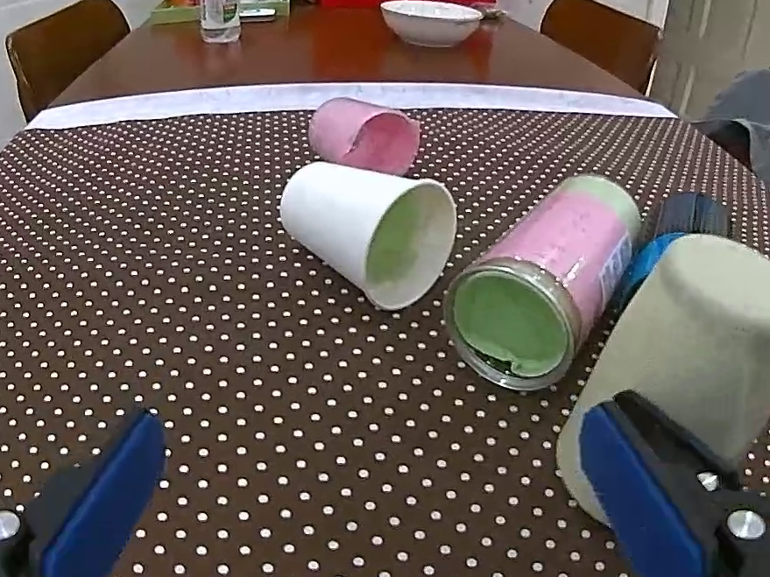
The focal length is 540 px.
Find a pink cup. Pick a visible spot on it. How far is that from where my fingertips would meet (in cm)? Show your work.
Where the fingertips would meet: pixel (369, 403), depth ~ 13.1 cm
Pink cup: pixel (363, 133), depth ~ 40.9 cm
Ahead = object depth - fingertip depth = 40.9 - 13.1 = 27.8 cm
Right of the fingertips ~ -0.5 cm
Down from the fingertips ~ -13.4 cm
Straight-line distance = sqrt(ahead**2 + right**2 + down**2) = sqrt(27.8**2 + (-0.5)**2 + (-13.4)**2) = 30.9 cm
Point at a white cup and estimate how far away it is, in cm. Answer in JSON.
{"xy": [366, 238], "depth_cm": 26.7}
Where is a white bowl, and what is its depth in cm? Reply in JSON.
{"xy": [429, 21], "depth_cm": 77.5}
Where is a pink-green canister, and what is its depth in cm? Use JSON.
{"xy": [541, 291], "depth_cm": 22.3}
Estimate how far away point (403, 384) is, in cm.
26.2
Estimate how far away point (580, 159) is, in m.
0.48
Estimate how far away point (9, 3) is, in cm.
107.8
